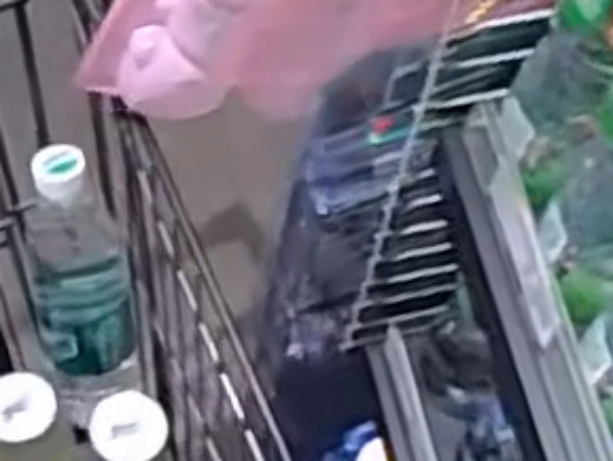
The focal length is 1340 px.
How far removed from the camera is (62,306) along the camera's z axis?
2.755ft

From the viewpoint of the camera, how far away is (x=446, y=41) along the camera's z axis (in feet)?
2.151

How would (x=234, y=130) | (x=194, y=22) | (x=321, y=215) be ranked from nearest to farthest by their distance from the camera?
(x=194, y=22) < (x=321, y=215) < (x=234, y=130)

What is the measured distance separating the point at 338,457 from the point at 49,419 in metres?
0.267

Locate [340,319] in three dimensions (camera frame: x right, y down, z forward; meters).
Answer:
(0.022, 0.060, 0.899)

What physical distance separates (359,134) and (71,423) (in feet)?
1.015

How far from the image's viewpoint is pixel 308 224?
0.788 m

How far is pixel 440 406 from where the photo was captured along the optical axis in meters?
0.917

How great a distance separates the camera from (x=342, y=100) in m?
0.711

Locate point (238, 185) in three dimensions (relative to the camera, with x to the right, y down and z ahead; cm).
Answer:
(-7.5, -4.9, 147.2)

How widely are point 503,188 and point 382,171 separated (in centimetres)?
11.0

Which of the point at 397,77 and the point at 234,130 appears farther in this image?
the point at 234,130

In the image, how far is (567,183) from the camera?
64.5cm

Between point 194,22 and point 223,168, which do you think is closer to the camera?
point 194,22

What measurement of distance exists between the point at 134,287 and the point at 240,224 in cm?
65.3

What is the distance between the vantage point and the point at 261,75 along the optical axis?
2.363ft

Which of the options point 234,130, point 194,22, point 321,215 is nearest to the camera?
point 194,22

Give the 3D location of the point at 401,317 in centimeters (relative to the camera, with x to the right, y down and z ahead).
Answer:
(6.4, 5.9, 90.6)

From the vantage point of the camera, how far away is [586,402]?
60.8 centimetres

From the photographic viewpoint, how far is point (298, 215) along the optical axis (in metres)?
0.784

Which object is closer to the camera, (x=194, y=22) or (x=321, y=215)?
(x=194, y=22)

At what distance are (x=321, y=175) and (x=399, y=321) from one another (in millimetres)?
185

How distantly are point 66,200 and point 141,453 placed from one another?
17.0 centimetres
